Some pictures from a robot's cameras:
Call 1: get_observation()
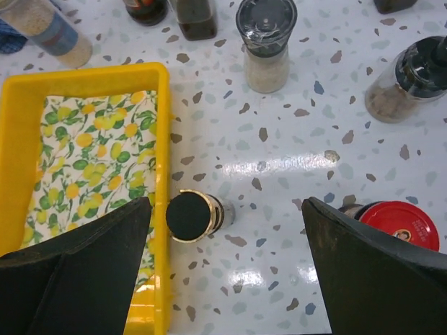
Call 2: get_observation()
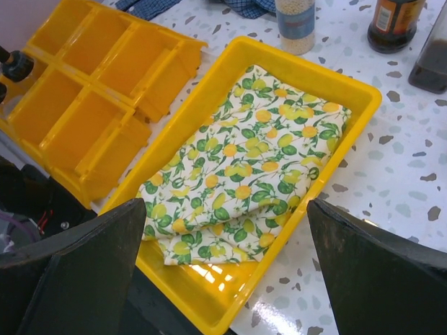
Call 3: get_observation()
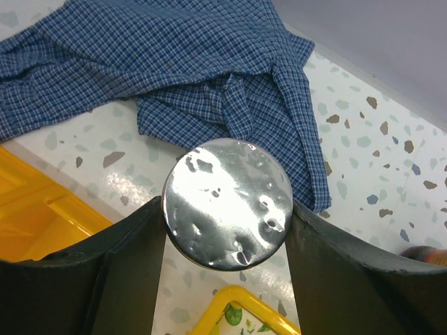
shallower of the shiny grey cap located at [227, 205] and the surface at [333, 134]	the shiny grey cap located at [227, 205]
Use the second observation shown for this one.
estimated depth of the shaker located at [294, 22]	41.9cm
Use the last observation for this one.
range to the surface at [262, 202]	11.9cm
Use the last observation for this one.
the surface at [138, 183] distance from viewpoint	31.7cm
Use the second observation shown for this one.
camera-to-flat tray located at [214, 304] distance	38.3cm
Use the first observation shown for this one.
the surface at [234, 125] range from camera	41.2cm
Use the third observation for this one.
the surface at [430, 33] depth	33.5cm
